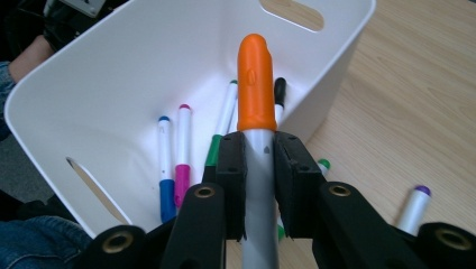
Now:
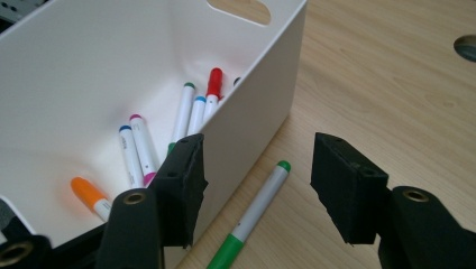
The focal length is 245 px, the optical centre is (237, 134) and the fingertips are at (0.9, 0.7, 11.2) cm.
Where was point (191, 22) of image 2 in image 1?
[242, 23]
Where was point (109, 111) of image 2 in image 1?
[156, 101]
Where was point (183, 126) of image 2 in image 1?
[227, 118]
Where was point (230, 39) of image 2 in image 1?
[278, 41]
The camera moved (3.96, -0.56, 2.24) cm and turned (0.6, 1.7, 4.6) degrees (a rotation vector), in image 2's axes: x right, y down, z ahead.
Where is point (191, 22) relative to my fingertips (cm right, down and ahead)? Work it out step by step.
Match in image 1: (242, 23)
Lens distortion: small
Without the rotation = (242, 23) rotated by (-0.6, -1.7, -4.6) degrees = (226, 26)
Disparity in x = 226 - 191 = 35 px
Pixels from centre = 226 - 237 = -11 px
Depth = (focal length * move right - pixels from centre * move ahead) / disparity = (245 * 3.96 - (-11) * 2.24) / 35 = (970.2 - (-24.64)) / 35 = 994.84 / 35 = 28.4 cm
Right of the camera = (x - centre x) * depth / focal length = (191 - 237) * 28.4 / 245 = -5.3 cm
Down from the camera = (y - centre y) * depth / focal length = (22 - 134) * 28.4 / 245 = -13.0 cm
From the fingertips = (right, down, depth) - fingertips = (-5.3, -13.0, 28.4) - (0.9, 0.7, 11.2) = (-6.2, -13.7, 17.2) cm
Between the fingers? no
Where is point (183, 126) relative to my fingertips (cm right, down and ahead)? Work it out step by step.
Match in image 1: (227, 118)
Lens distortion: small
Without the rotation = (227, 118) rotated by (-0.6, -1.7, -4.6) degrees = (219, 122)
Disparity in x = 219 - 183 = 36 px
Pixels from centre = 219 - 237 = -18 px
Depth = (focal length * move right - pixels from centre * move ahead) / disparity = (245 * 3.96 - (-18) * 2.24) / 36 = (970.2 - (-40.32)) / 36 = 1010.52 / 36 = 28.1 cm
Right of the camera = (x - centre x) * depth / focal length = (183 - 237) * 28.1 / 245 = -6.2 cm
Down from the camera = (y - centre y) * depth / focal length = (126 - 134) * 28.1 / 245 = -0.9 cm
From the fingertips = (right, down, depth) - fingertips = (-6.2, -0.9, 28.1) - (0.9, 0.7, 11.2) = (-7.1, -1.6, 16.9) cm
Between the fingers? no
